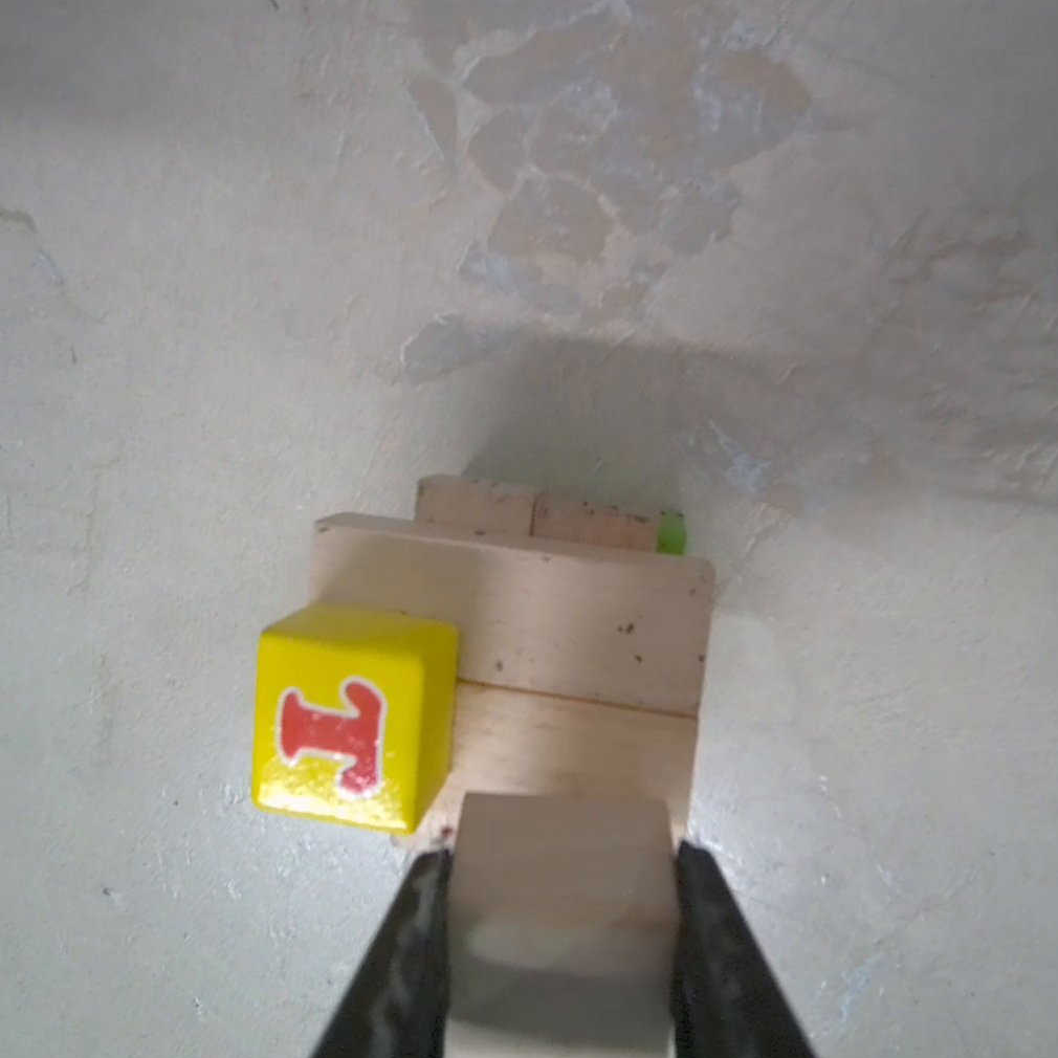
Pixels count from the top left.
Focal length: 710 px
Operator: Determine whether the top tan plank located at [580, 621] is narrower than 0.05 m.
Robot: yes
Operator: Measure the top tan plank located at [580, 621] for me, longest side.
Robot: 0.074 m
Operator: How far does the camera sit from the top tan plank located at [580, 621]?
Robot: 0.128 m
